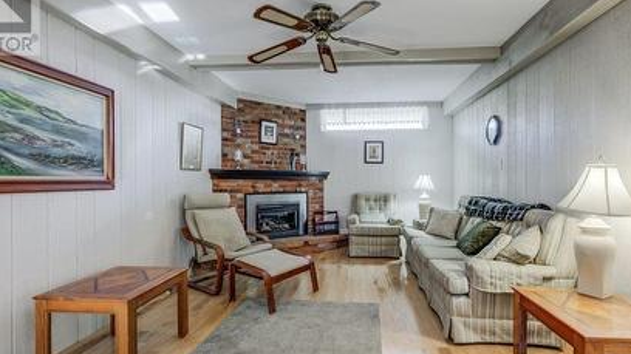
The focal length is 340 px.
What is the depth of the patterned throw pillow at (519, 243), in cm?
235.5
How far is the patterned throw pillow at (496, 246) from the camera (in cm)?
253.3
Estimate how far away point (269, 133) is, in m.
5.488
